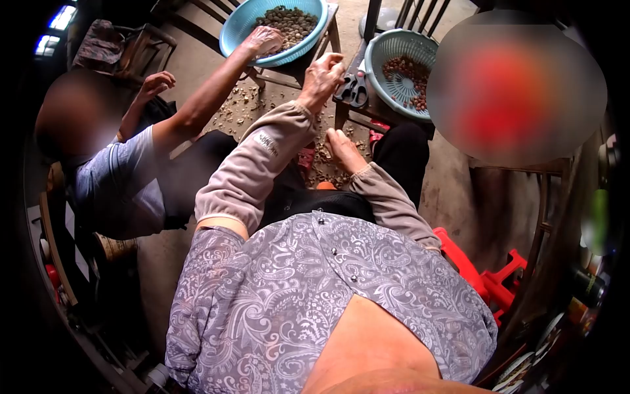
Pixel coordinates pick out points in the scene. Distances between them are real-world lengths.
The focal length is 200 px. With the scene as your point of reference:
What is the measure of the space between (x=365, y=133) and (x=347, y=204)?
0.561 m

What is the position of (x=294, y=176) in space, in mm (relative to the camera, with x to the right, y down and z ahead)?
(-43, -42, 507)

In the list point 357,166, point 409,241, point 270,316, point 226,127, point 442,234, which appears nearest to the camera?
point 270,316

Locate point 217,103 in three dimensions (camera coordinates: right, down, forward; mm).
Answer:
(-213, -204, 390)

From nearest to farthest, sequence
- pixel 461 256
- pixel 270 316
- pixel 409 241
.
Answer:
pixel 270 316 → pixel 409 241 → pixel 461 256

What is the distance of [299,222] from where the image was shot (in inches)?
12.12

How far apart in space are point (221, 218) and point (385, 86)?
535 millimetres

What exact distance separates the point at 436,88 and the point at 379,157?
2.096 ft

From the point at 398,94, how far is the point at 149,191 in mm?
815

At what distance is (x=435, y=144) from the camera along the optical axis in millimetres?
793

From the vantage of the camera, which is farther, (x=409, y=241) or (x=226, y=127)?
(x=226, y=127)

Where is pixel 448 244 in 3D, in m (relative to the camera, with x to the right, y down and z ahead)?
(0.585, 0.218, 0.709)

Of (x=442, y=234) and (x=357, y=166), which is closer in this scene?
(x=357, y=166)

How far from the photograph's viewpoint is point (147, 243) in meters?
1.007

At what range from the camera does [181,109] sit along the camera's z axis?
34.4 cm

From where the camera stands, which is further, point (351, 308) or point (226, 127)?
point (226, 127)

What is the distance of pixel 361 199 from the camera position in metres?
0.416

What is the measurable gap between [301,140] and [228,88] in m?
0.235

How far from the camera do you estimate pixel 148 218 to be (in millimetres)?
508

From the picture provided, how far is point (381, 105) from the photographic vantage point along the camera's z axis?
0.512 meters

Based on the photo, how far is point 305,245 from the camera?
0.263 metres

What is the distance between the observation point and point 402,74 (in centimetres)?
47.9

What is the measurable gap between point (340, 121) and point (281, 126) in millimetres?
446
